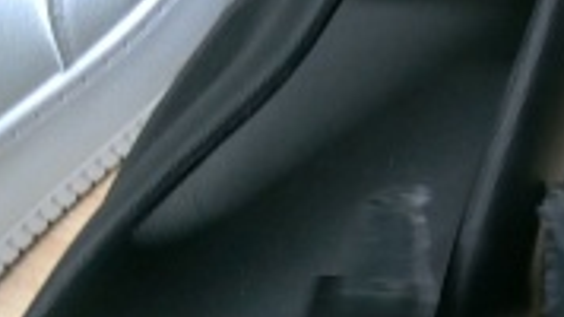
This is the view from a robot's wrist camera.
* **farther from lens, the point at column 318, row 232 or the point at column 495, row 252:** the point at column 318, row 232
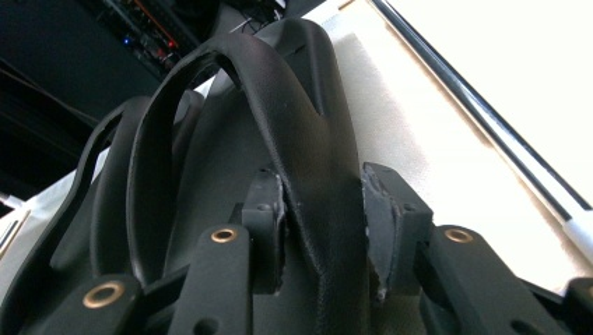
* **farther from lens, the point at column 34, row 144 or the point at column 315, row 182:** the point at column 34, row 144
